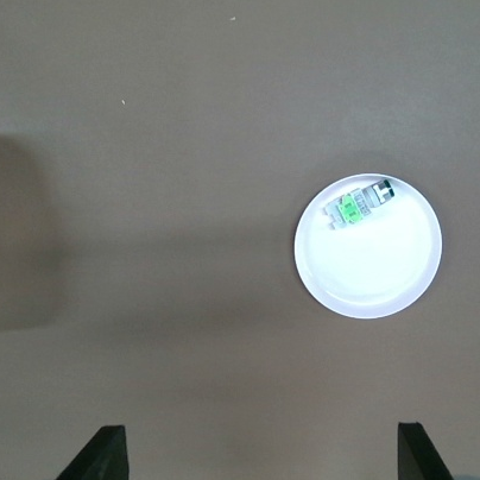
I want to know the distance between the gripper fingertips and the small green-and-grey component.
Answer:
approximately 42.1 centimetres
